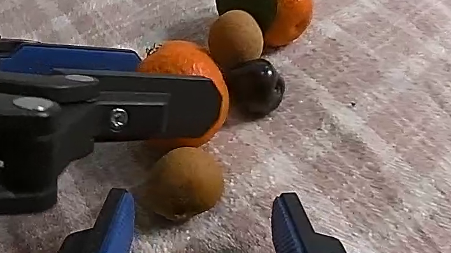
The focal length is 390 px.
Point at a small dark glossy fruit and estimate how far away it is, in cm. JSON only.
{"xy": [254, 83], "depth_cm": 16.4}
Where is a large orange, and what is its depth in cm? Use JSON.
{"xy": [183, 57], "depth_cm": 14.6}
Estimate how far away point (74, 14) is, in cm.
22.4
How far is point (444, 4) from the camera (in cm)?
21.0
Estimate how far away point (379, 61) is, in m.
0.185
